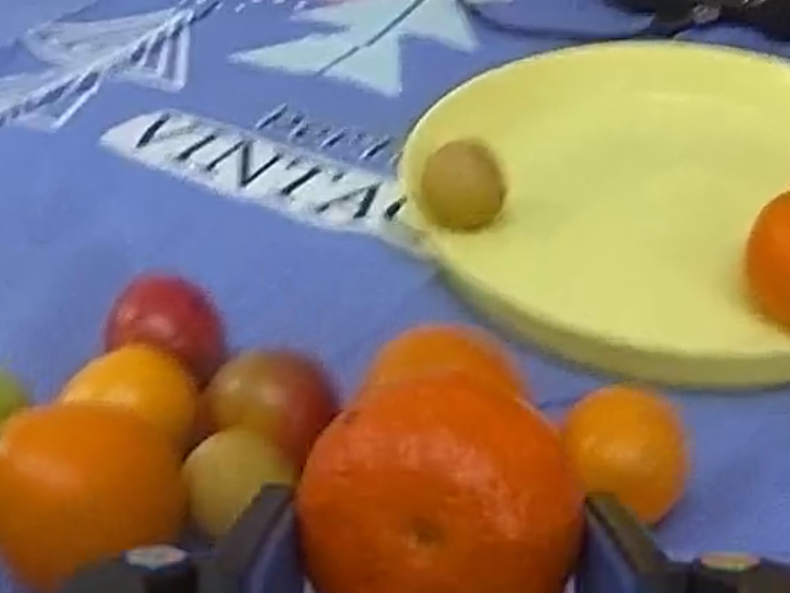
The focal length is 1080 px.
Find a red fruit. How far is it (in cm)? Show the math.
Pixel: (160, 310)
Edges: (113, 302), (225, 344)
Size in the image = sqrt((225 - 113)^2 + (344 - 302)^2) = 120 px
Real size ≈ 3.2 cm
Distance = focal length * real size / size in the image = 1080 * 3.2 / 120 = 28.8 cm
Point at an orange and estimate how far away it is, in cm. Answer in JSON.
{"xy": [434, 500], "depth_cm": 12.3}
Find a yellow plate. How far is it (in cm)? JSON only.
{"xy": [644, 160], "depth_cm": 37.8}
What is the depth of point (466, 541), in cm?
12.2
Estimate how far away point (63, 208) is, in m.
0.364
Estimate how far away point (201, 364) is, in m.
0.268
